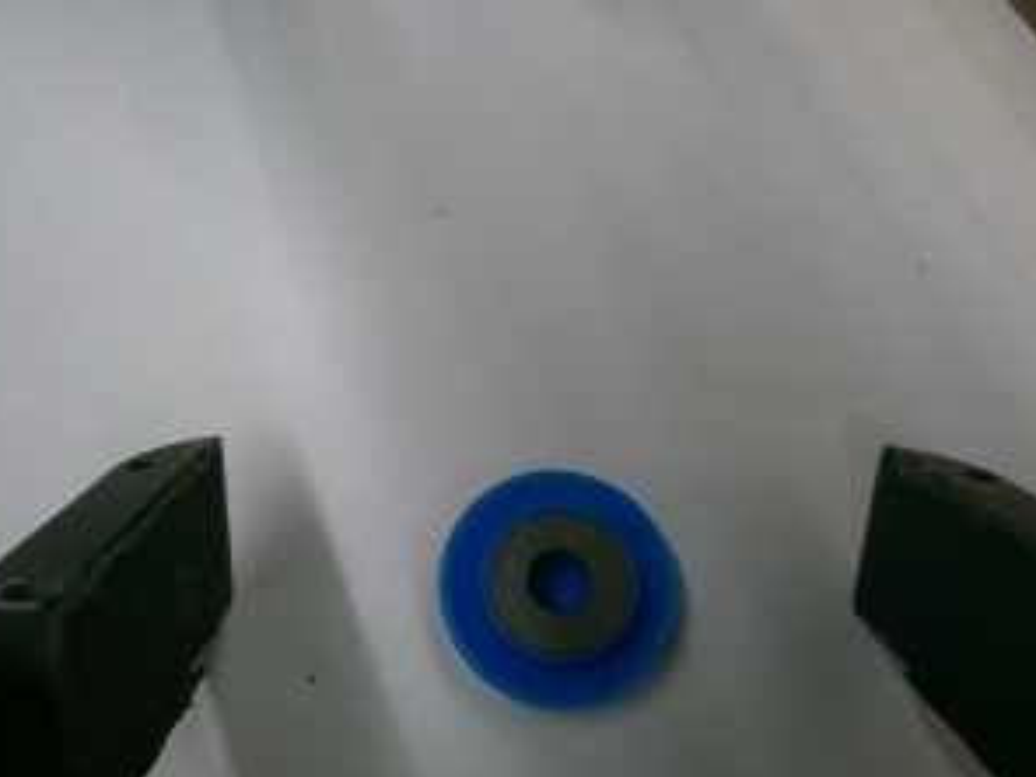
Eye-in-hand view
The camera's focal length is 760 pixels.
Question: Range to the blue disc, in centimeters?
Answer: 9.1cm

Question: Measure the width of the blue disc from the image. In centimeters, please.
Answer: 3.0cm

